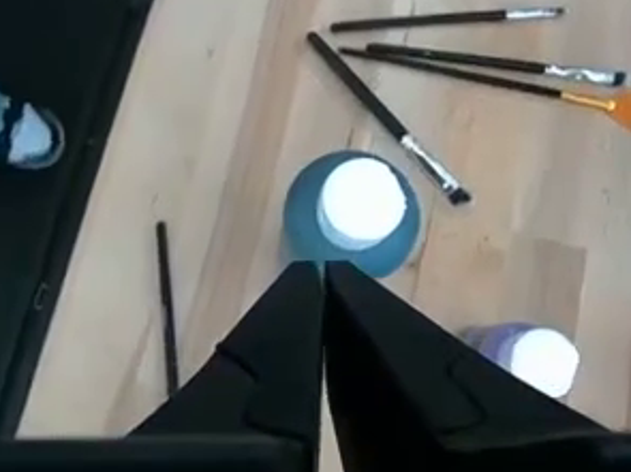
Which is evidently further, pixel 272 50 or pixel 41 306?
pixel 272 50

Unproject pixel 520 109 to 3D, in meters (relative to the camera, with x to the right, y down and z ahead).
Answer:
(0.119, -0.074, 0.407)

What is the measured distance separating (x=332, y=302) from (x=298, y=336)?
1.4 centimetres

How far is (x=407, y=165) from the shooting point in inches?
15.59

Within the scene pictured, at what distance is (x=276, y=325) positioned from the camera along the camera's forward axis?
8.1cm

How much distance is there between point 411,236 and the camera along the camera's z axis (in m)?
0.249

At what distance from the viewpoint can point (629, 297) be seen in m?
0.394

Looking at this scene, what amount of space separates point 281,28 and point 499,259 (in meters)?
0.182

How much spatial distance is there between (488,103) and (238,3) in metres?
0.159

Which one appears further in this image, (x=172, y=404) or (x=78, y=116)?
(x=78, y=116)

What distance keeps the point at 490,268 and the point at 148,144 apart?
0.666 feet

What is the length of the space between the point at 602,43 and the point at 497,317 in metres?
0.177

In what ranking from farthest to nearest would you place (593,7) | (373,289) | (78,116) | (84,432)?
1. (593,7)
2. (78,116)
3. (84,432)
4. (373,289)

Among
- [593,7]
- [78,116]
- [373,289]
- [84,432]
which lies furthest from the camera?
[593,7]

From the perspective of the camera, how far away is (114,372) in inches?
14.43

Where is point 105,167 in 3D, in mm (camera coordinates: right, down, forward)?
(-119, -39, 383)

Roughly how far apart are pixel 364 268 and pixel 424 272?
0.152 metres

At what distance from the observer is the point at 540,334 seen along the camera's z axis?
0.287 metres

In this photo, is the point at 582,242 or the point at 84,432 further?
the point at 582,242

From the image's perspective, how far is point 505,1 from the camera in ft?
1.368

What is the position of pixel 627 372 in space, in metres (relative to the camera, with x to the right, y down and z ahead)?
(0.166, 0.072, 0.387)

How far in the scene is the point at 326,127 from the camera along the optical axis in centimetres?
39.7

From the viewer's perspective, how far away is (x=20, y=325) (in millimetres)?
366
